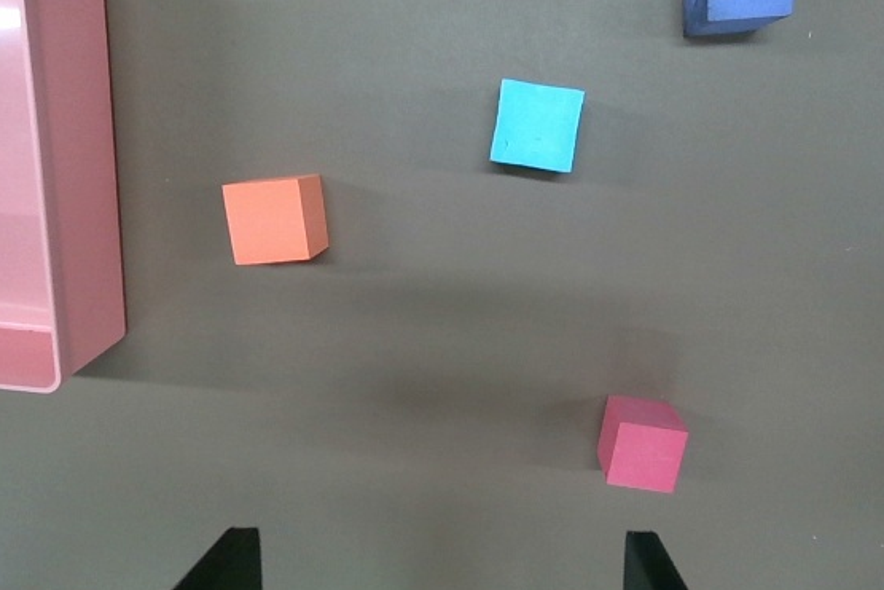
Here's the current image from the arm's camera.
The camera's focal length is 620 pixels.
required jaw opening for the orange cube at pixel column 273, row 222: 3.0 inches
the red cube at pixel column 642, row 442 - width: 2.8 inches
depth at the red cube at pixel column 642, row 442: 20.3 inches
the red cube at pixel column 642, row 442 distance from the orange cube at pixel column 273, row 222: 13.6 inches
